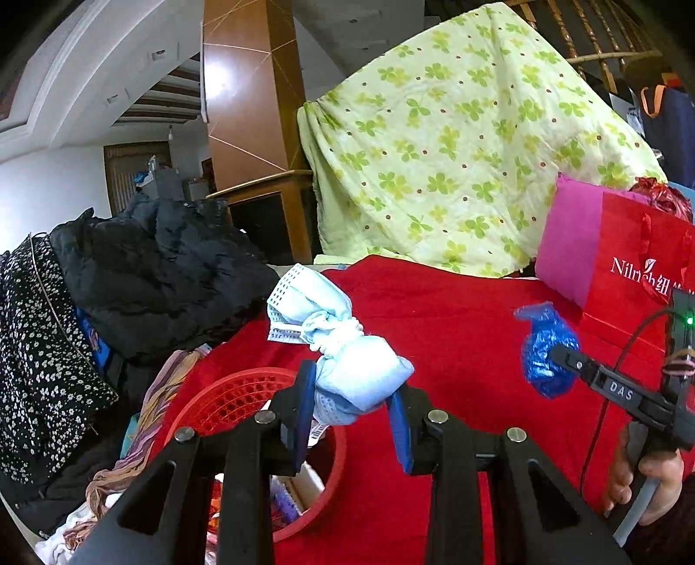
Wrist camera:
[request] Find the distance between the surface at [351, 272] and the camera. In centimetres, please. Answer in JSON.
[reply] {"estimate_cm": 79.3}
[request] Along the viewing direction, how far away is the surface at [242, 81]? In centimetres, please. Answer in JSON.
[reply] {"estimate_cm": 80.2}
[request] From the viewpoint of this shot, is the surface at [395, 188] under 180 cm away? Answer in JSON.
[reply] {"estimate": true}
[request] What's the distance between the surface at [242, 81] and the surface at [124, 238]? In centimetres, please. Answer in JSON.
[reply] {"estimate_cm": 83.5}
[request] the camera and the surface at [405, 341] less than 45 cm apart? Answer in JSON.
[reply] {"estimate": false}
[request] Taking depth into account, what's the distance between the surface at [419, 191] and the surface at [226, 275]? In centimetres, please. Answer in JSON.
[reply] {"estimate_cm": 82.5}
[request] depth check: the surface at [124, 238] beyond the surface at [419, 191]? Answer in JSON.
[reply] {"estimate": false}
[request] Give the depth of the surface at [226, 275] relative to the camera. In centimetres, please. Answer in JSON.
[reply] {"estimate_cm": 58.3}
